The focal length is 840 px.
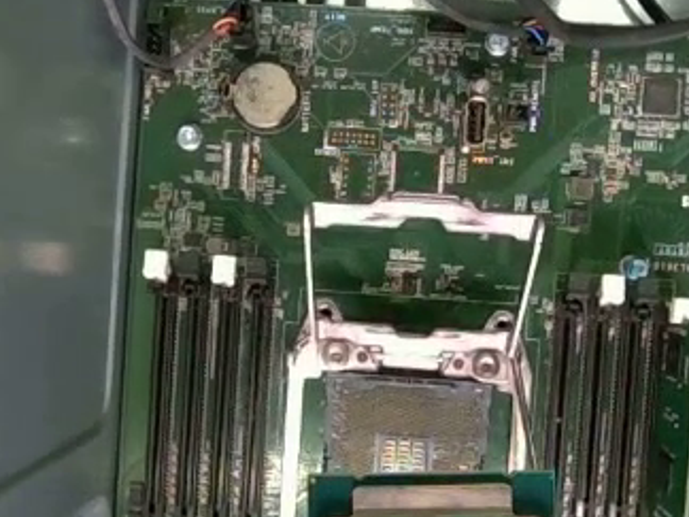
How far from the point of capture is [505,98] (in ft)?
0.855

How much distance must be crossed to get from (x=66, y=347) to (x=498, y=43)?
156 mm

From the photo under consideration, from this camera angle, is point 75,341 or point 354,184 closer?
point 75,341

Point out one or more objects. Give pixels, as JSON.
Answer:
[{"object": "cpu cover", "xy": [422, 220]}]

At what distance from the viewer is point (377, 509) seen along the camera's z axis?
0.485 ft

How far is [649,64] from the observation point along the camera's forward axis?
25.7 cm

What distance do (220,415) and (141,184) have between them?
7.7cm

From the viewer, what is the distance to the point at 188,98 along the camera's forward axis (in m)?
0.268

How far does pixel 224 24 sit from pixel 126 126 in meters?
0.045

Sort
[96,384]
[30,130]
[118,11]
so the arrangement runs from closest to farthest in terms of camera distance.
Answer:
[30,130], [118,11], [96,384]

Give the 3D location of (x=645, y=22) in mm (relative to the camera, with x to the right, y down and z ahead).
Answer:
(98, -77, 268)

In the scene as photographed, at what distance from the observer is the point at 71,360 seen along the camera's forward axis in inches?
9.24

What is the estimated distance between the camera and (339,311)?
0.265 m

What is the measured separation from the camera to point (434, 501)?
0.149 meters

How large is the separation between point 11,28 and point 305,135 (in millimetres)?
100

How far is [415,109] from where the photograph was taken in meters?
0.263

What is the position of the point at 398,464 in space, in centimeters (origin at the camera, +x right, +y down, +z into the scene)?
(1.7, 6.3, 25.9)
